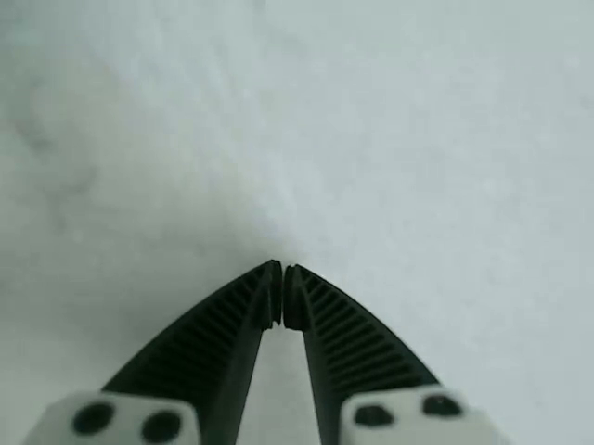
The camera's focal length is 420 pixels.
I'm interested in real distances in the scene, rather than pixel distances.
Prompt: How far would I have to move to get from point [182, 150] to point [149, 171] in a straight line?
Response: 1.1 cm

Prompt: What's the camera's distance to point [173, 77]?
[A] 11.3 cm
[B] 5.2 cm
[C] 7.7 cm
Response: [A] 11.3 cm

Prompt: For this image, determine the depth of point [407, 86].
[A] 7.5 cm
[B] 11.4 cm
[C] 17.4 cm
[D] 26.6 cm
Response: [B] 11.4 cm

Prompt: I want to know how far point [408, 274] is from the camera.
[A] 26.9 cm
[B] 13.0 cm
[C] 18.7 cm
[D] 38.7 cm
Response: [B] 13.0 cm

